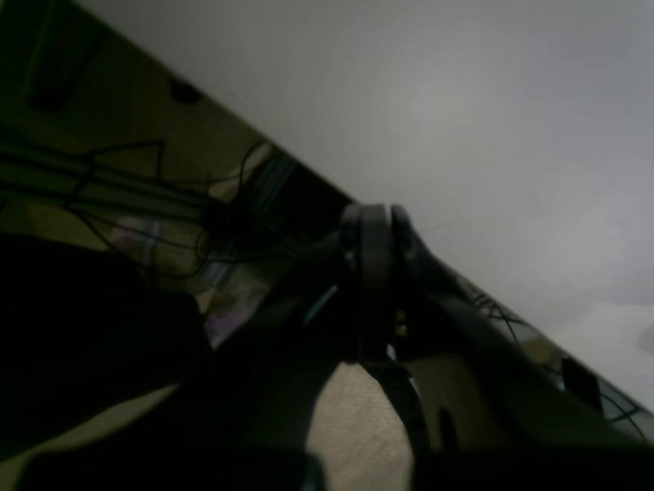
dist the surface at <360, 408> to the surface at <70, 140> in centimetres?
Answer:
Straight line: 107.5 centimetres.
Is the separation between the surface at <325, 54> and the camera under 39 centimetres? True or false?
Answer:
true
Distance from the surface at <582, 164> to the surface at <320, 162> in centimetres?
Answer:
~13.0 centimetres
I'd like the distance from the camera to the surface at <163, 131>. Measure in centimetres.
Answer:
103.7 centimetres or so.
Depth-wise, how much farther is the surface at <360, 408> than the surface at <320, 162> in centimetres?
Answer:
That's about 77.0 centimetres.
